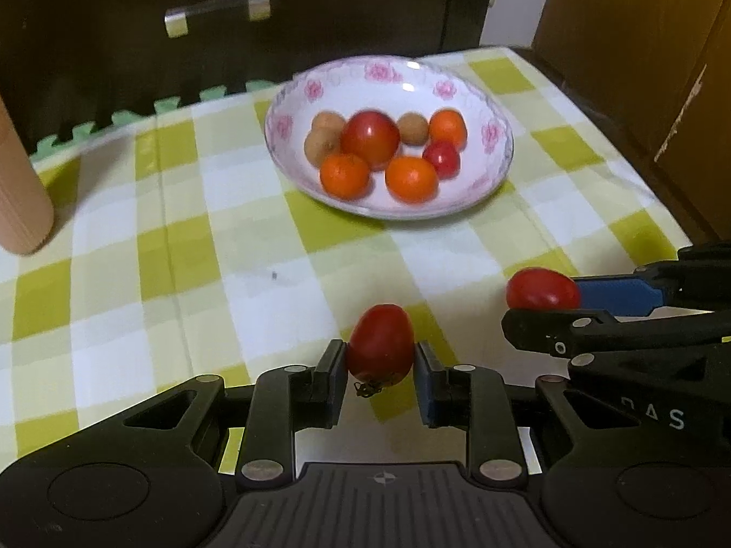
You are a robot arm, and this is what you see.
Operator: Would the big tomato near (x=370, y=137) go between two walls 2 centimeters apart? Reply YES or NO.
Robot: NO
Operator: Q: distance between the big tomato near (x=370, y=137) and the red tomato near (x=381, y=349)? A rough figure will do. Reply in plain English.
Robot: It's about 16 centimeters.
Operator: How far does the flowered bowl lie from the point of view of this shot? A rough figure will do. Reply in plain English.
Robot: Roughly 26 centimeters.
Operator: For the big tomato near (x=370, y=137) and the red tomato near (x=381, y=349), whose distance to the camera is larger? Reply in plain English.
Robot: The big tomato is deeper.
